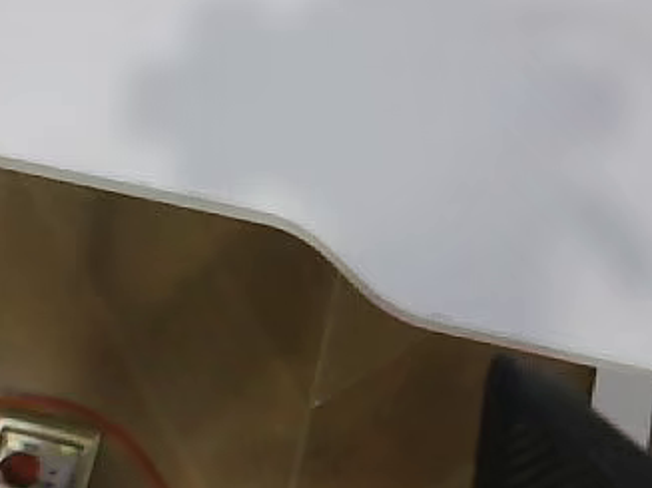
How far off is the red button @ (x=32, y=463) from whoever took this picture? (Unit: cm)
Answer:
That's 110.6 centimeters.
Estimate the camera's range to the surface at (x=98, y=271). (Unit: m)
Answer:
I'd estimate 1.203 meters.
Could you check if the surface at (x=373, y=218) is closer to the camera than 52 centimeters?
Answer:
Yes
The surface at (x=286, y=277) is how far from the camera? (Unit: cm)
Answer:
120.6 centimeters or so.
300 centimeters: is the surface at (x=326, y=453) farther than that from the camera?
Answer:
No
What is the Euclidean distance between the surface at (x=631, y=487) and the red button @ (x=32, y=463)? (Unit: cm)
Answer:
110.1 centimeters
